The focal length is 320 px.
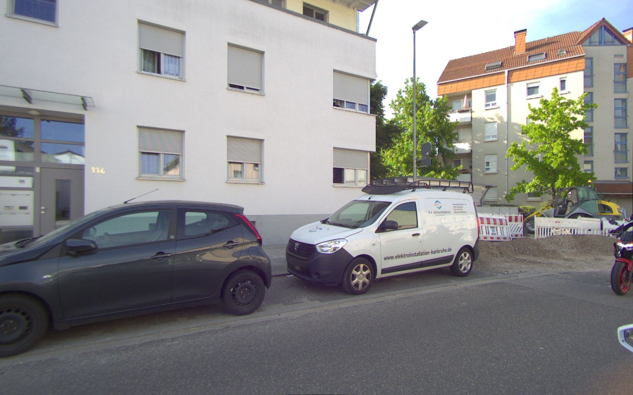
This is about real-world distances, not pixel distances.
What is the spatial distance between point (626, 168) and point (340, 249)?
1314 inches

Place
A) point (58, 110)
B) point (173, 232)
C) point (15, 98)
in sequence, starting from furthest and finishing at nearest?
point (58, 110), point (15, 98), point (173, 232)

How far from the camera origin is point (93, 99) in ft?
26.8

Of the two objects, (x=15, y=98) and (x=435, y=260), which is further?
(x=15, y=98)

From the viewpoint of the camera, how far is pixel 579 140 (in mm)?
24421

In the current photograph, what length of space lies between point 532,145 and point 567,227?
17.8m

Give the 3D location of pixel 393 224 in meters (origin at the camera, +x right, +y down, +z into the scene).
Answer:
(1.31, 0.43, 5.74)

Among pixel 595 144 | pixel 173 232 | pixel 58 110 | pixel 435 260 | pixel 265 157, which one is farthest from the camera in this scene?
pixel 595 144

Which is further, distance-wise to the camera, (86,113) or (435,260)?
(86,113)

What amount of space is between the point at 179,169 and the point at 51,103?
10.3 feet

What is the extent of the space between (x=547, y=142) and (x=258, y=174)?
2330 centimetres

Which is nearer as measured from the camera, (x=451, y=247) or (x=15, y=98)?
(x=451, y=247)

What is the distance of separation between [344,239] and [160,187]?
19.9 feet

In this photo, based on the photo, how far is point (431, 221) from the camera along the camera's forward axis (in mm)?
6368

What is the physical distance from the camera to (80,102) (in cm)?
785

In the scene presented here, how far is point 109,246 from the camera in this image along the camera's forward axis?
3.53 meters

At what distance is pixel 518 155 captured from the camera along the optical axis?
22.8m

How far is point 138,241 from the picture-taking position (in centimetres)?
372

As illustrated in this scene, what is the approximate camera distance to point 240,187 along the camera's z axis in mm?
10047

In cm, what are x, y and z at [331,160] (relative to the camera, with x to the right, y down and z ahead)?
(48, -139, 1194)

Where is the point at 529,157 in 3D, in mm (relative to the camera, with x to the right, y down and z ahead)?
(15260, -2928, 23486)

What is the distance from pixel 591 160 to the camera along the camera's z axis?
27.2 m

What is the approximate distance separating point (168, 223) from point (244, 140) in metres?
6.66
